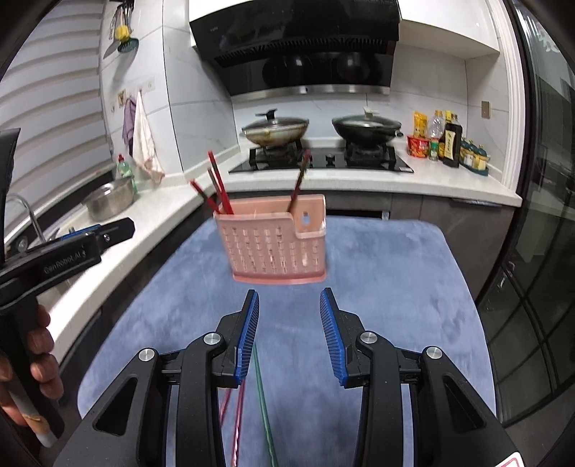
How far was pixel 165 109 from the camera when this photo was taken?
67.9cm

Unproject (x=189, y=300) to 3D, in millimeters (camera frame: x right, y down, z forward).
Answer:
(-196, 117, 400)

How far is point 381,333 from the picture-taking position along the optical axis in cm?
30.3

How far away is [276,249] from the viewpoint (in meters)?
0.376

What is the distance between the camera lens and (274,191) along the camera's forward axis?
0.803 m

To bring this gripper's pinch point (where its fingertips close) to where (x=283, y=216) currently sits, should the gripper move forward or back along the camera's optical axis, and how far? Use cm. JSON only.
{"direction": "forward", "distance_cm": 20.6}

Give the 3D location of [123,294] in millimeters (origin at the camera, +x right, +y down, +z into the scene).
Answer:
(-420, 135, 442)

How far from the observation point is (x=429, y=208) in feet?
2.296

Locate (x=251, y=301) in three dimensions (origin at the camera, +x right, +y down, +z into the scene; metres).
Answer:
(-0.019, 0.031, 0.110)

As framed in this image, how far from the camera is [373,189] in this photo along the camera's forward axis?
70.6 centimetres

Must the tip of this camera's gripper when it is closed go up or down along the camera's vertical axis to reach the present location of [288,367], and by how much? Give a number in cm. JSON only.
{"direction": "down", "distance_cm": 14.1}

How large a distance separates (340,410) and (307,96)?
1.323 m

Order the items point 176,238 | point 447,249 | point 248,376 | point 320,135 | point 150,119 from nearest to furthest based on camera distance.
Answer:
point 248,376
point 447,249
point 176,238
point 150,119
point 320,135

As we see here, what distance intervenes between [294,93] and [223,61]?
1.393 feet

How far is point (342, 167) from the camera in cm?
79.8

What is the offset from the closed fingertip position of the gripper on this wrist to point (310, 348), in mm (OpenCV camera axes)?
(31, 120, 172)

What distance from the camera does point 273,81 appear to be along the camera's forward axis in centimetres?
95.6

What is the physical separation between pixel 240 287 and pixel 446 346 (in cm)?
38.3

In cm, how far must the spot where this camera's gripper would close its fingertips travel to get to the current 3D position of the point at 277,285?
29.1

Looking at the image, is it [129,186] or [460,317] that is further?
[129,186]

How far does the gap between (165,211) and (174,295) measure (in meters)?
0.352

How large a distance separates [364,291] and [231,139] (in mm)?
1189

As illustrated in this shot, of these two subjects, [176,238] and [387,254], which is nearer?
[387,254]

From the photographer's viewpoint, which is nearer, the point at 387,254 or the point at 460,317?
the point at 460,317

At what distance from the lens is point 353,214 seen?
2.605 ft

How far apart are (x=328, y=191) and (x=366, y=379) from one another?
2.422 ft

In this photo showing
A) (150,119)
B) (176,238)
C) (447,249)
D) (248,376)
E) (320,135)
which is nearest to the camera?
(248,376)
